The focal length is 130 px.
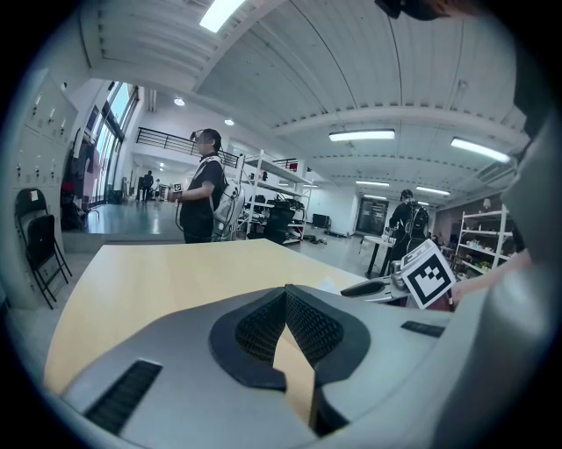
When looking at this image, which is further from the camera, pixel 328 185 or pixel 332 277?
pixel 328 185

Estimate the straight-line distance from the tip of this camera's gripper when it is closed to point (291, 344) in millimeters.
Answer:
243

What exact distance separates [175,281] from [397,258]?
246.6 cm

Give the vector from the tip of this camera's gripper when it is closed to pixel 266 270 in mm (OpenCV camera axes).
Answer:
(-76, 150, 440)

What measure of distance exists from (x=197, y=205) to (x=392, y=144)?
11.718 ft

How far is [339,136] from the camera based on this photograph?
1932mm

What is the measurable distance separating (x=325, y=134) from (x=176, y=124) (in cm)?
578.1

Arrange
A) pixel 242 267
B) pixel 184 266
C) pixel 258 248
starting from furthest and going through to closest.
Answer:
pixel 258 248, pixel 242 267, pixel 184 266

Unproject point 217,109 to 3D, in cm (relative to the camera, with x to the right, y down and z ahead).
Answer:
(-111.6, -197.4, 171.4)

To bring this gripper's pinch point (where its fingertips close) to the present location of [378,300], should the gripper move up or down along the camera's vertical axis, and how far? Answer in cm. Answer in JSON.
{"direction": "down", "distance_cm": 5.9}

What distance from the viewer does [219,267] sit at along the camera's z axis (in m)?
0.481

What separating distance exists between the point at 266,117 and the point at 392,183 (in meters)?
4.887

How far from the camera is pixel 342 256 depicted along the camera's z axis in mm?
3153

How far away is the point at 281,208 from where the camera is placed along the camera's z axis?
2.387 metres

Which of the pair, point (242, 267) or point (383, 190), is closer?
point (242, 267)

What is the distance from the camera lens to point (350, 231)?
5.284m

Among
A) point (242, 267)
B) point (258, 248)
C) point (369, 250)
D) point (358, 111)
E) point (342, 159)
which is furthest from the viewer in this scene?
point (369, 250)

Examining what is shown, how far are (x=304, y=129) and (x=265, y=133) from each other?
859 millimetres

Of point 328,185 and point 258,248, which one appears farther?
point 328,185

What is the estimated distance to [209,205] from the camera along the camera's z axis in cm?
101.8

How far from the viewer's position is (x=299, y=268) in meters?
0.628

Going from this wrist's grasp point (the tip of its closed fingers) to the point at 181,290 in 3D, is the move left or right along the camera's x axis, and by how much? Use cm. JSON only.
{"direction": "left", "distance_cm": 29.3}

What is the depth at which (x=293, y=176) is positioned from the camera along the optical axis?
3085mm

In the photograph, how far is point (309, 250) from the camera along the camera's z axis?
329.2 centimetres

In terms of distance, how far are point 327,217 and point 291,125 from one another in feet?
12.802

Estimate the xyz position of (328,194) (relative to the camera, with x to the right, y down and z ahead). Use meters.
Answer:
(1.985, -1.263, 5.411)

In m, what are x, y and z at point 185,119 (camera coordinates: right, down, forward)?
(-4.062, -4.389, 3.960)
